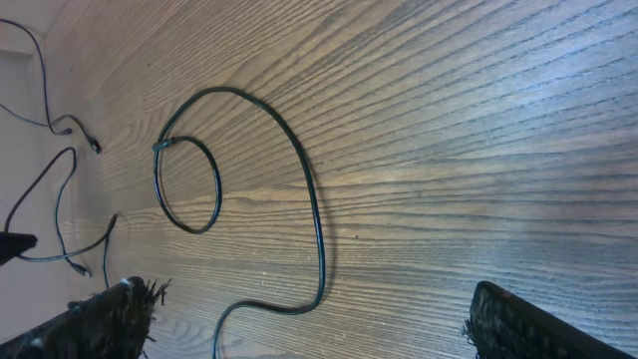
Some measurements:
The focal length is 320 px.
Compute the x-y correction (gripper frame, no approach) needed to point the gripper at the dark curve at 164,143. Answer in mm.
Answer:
190 to the left; 55 down
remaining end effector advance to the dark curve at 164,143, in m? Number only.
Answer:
0.308
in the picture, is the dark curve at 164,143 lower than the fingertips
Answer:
no
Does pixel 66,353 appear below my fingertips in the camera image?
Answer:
yes
